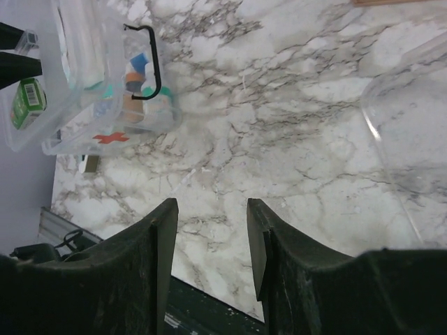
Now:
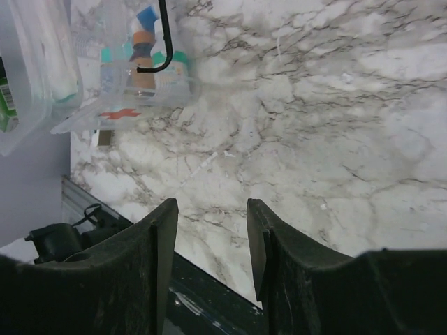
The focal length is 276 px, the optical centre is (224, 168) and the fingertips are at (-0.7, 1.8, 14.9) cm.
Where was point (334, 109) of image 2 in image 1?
[286, 126]
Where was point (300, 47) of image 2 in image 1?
[260, 82]
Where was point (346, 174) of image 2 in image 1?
[298, 176]
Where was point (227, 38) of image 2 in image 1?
[204, 77]
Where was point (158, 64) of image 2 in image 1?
[148, 94]
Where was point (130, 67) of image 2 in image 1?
[126, 94]
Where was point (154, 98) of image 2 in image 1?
[143, 123]
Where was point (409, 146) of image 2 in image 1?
[341, 149]
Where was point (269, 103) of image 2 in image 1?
[238, 125]
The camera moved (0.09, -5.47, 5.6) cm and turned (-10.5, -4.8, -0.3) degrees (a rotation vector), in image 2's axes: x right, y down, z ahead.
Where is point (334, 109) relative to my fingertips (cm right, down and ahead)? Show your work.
Same point in image 1: (286, 126)
Lens distortion: small
Without the rotation = (286, 126) rotated by (10.5, 4.8, 0.3) degrees = (315, 71)
Disparity in y = 71 - 109 = -38 px
Pixels from centre = 71 - 168 = -97 px
Depth = (focal length × move down - pixels from centre × move ahead) / disparity = (276 × (-5.47) - (-97) × 5.6) / (-38) = (-1509.72 - (-543.2)) / (-38) = -966.52 / (-38) = 25.4 cm
Right of the camera = (x - centre x) × depth / focal length = (334 - 224) × 25.4 / 276 = 10.1 cm
Down from the camera = (y - centre y) × depth / focal length = (109 - 168) × 25.4 / 276 = -5.4 cm
Offset = (right, down, depth) - fingertips = (10.1, -5.4, 25.4) - (-0.7, 1.8, 14.9) = (10.8, -7.2, 10.5) cm
Is that point where the fingertips would close? no
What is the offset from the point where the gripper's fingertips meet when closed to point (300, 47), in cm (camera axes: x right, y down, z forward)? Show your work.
Same point in image 1: (260, 82)
Lens distortion: small
Without the rotation = (260, 82) rotated by (10.5, 4.8, 0.3) degrees = (288, 21)
Disparity in y = 21 - 47 = -26 px
Pixels from centre = 21 - 168 = -147 px
Depth = (focal length × move down - pixels from centre × move ahead) / disparity = (276 × (-5.47) - (-147) × 5.6) / (-26) = (-1509.72 - (-823.2)) / (-26) = -686.52 / (-26) = 26.4 cm
Right of the camera ≈ 7.3 cm
Down from the camera ≈ -11.8 cm
Offset = (right, down, depth) - fingertips = (7.3, -11.8, 26.4) - (-0.7, 1.8, 14.9) = (8.0, -13.6, 11.5) cm
Is that point where the fingertips would close? no
